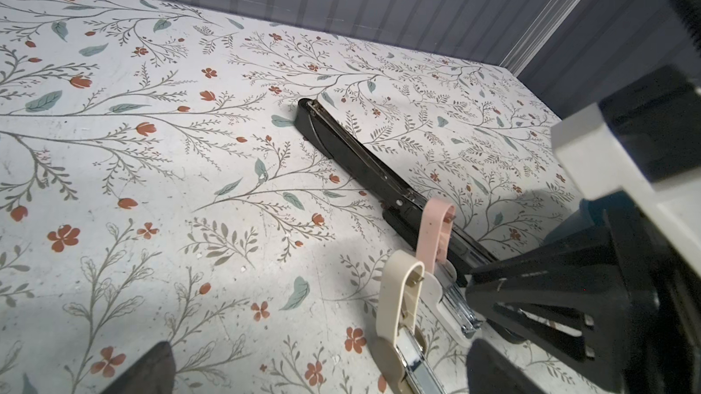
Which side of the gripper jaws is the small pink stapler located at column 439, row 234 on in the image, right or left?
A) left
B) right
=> B)
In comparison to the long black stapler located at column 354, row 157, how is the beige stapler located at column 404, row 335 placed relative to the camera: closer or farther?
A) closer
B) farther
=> A)
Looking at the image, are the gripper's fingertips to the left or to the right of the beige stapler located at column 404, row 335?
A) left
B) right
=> A)
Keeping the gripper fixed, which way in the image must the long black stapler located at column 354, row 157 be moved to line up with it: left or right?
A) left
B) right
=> A)
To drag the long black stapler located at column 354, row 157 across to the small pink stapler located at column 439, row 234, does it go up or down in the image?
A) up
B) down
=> B)
